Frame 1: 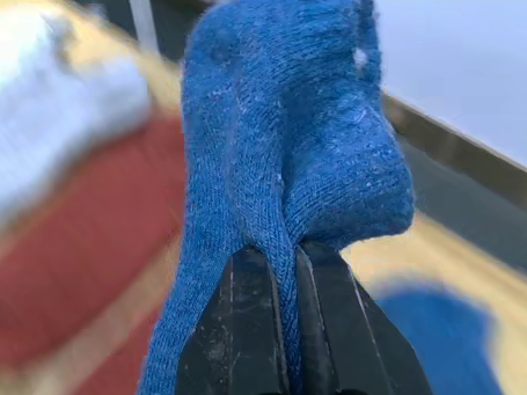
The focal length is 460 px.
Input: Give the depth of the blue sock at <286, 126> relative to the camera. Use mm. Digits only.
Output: 108
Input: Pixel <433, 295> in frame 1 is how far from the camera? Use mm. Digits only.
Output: 241
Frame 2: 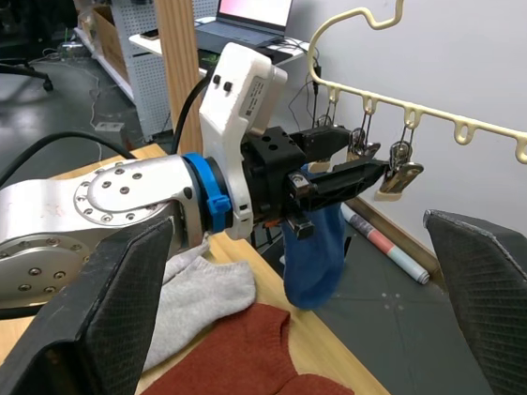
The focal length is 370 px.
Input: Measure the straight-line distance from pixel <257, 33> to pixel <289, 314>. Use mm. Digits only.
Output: 1121
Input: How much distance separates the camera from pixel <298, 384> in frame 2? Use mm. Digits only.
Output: 354
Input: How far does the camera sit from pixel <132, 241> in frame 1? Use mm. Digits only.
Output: 264
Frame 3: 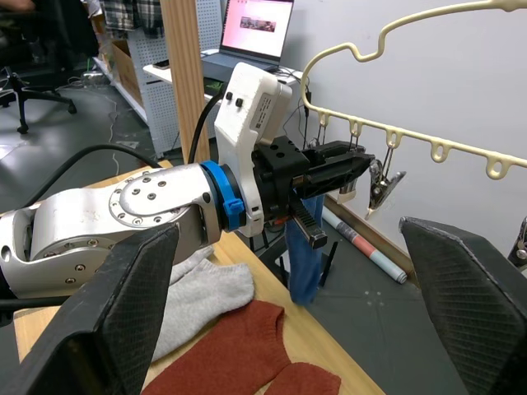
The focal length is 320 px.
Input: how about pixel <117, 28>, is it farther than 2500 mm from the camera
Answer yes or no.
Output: No
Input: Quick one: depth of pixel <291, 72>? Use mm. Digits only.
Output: 1211
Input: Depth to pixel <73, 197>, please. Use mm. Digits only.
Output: 207
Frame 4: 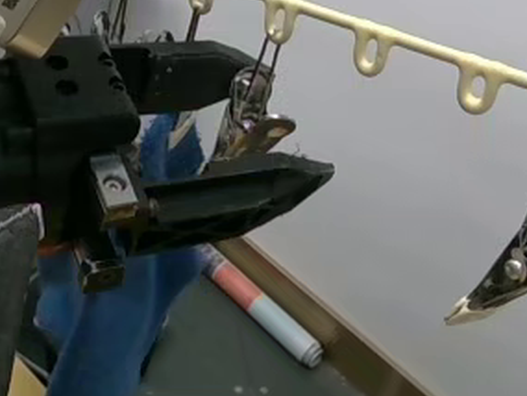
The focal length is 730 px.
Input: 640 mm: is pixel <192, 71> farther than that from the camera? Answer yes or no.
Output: No
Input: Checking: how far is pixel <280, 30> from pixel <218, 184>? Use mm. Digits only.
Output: 62
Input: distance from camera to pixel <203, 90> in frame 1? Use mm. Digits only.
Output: 118
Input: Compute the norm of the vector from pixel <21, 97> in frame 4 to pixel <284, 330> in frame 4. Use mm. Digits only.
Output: 1199
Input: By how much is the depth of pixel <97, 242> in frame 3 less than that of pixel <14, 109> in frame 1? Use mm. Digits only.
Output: 125
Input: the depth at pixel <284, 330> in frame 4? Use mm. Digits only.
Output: 1362
